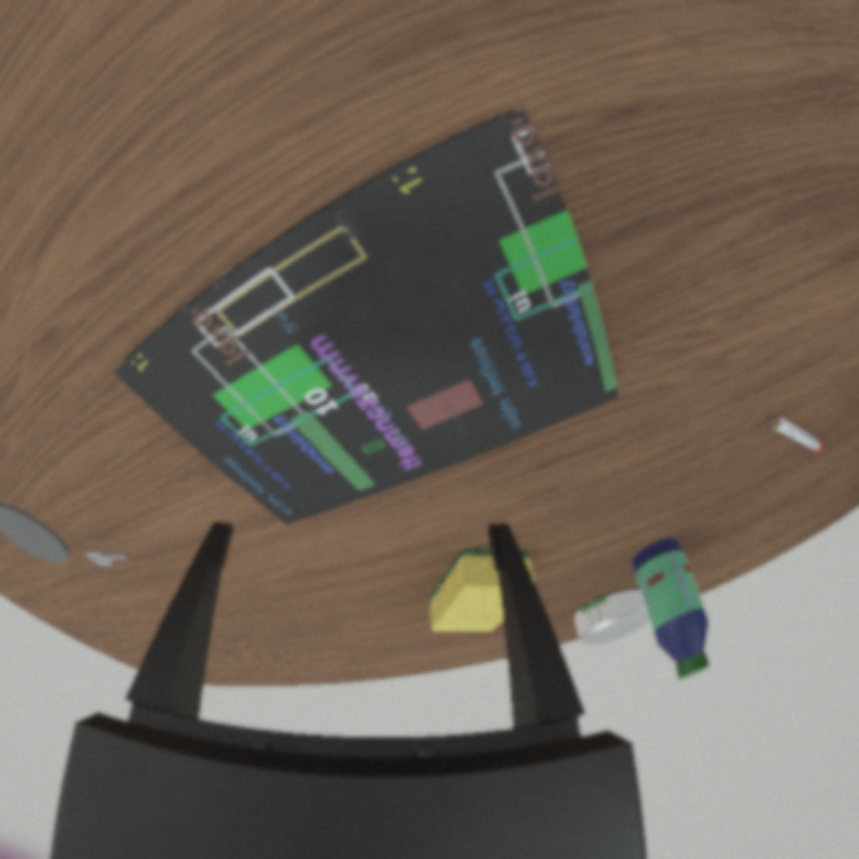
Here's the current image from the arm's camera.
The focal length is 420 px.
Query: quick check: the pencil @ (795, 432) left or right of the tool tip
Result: right
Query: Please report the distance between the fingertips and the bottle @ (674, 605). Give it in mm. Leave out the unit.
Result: 305
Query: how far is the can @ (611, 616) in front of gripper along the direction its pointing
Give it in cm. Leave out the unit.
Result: 6.4
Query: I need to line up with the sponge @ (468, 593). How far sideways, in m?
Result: 0.074 right
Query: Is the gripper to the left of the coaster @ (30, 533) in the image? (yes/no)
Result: No.
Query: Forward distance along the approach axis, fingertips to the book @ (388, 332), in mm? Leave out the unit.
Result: 74
